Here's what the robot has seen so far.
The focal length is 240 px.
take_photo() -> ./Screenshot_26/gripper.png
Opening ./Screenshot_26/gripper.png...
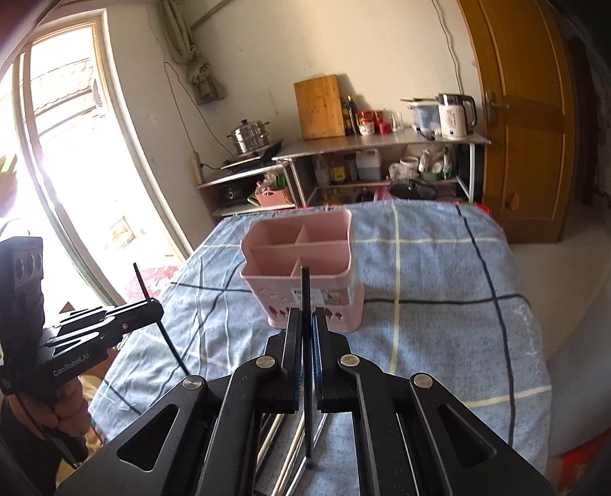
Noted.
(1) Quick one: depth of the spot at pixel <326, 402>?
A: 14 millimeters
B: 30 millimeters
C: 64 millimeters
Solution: C
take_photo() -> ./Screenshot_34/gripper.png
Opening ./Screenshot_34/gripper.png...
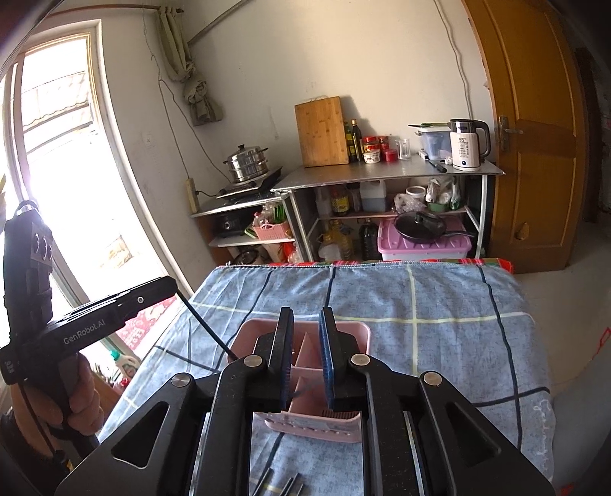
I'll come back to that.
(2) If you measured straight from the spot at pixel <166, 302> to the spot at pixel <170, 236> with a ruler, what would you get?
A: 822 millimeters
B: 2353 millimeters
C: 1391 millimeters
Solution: A
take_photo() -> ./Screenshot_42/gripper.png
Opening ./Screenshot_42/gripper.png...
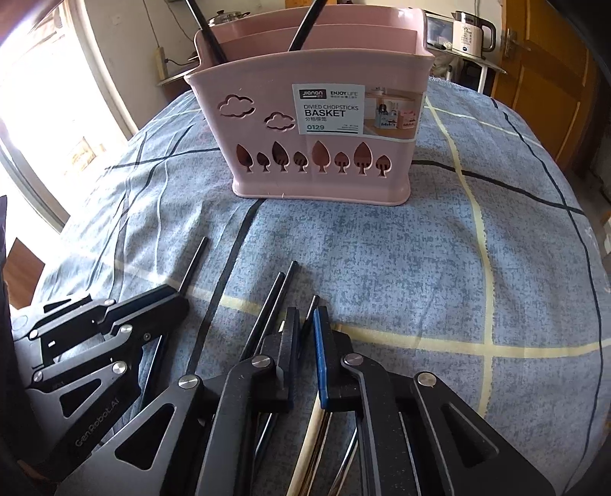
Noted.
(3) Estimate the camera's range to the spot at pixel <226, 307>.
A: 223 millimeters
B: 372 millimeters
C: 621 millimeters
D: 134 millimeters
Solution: D
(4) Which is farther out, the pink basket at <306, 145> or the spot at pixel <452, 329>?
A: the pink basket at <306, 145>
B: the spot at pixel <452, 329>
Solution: A
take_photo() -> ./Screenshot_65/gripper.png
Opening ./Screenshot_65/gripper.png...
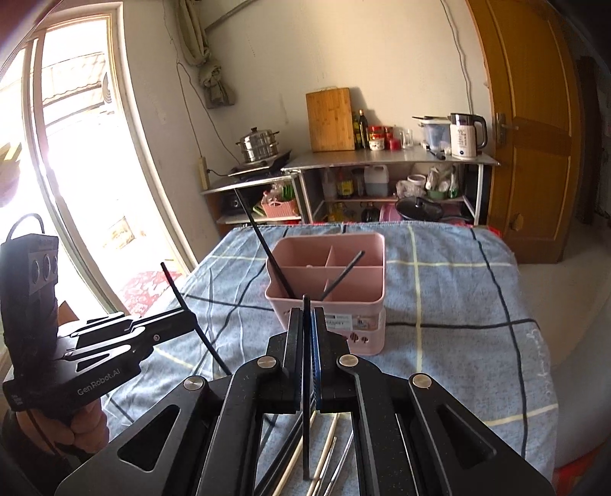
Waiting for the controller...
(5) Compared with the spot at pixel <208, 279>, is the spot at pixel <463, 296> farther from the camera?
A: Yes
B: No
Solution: B
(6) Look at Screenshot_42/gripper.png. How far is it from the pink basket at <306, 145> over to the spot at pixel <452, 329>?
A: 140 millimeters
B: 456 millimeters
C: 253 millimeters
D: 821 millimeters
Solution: A
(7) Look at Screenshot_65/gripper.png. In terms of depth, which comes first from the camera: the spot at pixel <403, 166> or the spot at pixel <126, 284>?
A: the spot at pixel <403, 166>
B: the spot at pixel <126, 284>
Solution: A
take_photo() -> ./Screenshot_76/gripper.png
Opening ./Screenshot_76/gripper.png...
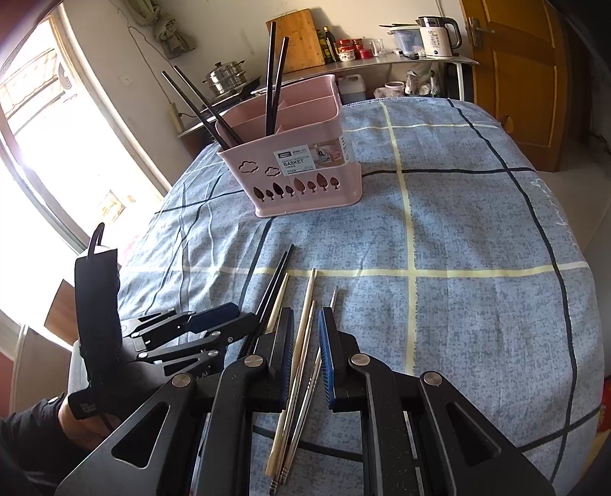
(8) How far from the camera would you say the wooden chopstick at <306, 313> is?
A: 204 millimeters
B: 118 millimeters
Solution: A
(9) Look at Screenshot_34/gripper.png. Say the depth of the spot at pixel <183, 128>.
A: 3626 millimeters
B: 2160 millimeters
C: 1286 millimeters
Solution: C
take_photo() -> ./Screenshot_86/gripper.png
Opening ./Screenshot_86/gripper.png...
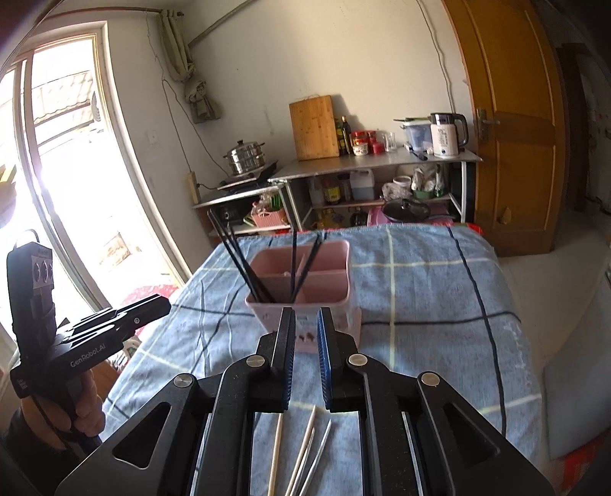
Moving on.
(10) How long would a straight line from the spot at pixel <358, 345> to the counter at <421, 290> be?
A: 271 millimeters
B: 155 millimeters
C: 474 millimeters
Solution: B
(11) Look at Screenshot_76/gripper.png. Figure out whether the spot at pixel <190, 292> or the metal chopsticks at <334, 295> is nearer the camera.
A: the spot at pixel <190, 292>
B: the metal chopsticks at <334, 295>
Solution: B
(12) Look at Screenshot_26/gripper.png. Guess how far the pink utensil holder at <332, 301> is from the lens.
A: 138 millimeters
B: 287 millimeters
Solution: B
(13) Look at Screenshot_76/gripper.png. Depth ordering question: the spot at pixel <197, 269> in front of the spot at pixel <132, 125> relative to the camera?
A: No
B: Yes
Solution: B
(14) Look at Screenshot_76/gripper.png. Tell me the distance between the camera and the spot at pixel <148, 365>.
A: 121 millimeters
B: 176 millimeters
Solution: A
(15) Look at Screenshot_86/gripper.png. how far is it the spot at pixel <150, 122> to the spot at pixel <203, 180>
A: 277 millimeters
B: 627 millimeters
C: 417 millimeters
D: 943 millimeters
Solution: B
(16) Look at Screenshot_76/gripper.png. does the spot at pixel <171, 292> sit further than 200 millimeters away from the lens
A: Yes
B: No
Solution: A
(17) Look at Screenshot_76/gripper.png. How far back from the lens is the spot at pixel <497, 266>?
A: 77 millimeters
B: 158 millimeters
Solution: B
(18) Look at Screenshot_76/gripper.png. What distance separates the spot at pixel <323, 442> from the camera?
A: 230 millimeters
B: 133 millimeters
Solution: B
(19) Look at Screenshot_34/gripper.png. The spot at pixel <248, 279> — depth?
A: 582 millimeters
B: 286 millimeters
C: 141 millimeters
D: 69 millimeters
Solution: A
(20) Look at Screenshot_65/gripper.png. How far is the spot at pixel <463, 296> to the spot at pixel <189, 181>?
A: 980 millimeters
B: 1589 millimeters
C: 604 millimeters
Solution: B
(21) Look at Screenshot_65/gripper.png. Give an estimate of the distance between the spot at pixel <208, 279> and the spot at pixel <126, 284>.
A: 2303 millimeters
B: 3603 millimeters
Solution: A
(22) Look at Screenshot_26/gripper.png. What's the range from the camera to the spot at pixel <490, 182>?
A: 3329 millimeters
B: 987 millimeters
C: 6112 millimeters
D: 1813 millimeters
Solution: B
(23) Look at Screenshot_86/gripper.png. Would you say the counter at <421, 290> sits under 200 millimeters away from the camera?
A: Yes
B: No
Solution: B
